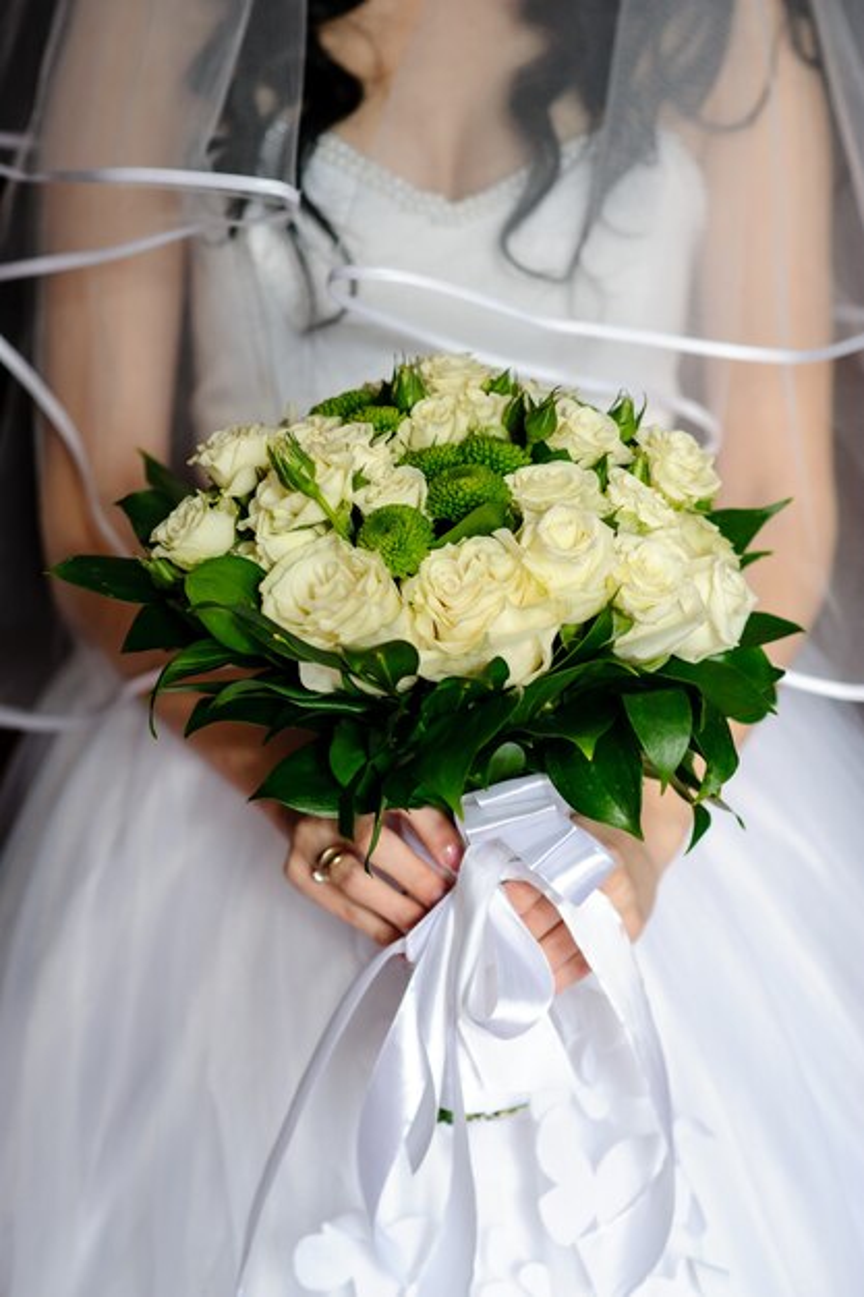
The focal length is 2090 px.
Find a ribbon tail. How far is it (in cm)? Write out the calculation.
Pixel: (301, 1101)
Edges: (235, 1287), (400, 939)
Span in the image = √((400 - 235)² + (1287 - 939)²) = 385 px
Physical span ≈ 18.5 cm
Depth = focal length × physical span / span in the image = 2090 × 18.5 / 385 = 100.4 cm
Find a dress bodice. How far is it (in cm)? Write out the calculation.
Pixel: (454, 253)
Edges: (193, 320), (695, 245)
Span in the image = √((695 - 193)² + (320 - 245)²) = 508 px
Physical span ≈ 30.2 cm
Depth = focal length × physical span / span in the image = 2090 × 30.2 / 508 = 124.2 cm
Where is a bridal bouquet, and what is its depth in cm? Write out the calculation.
Pixel: (473, 705)
Edges: (423, 365), (597, 1285)
Span in the image = √((597 - 423)² + (1285 - 365)²) = 936 px
Physical span ≈ 42.4 cm
Depth = focal length × physical span / span in the image = 2090 × 42.4 / 936 = 94.7 cm
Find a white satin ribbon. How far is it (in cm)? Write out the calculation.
Pixel: (502, 1012)
Edges: (440, 1293), (543, 775)
Span in the image = √((543 - 440)² + (1293 - 775)²) = 528 px
Physical span ≈ 24.9 cm
Depth = focal length × physical span / span in the image = 2090 × 24.9 / 528 = 98.6 cm
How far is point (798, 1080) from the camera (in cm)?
108.8
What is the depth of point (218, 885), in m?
1.15
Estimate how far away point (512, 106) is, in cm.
120.3
